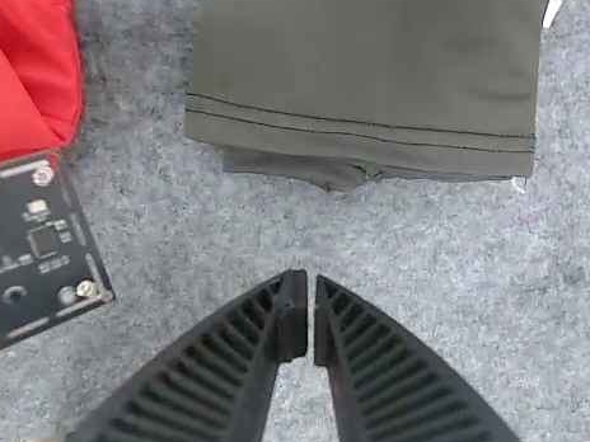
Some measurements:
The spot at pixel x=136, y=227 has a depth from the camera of 0.27m.
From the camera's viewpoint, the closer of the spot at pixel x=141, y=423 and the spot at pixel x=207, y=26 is the spot at pixel x=141, y=423.
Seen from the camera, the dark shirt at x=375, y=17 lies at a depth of 0.25m.
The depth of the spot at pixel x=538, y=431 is 0.32m.
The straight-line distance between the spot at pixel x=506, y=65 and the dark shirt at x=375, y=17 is 0.06m.
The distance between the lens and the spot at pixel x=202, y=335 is 0.11m.
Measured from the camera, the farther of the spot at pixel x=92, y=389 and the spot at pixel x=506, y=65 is the spot at pixel x=92, y=389.
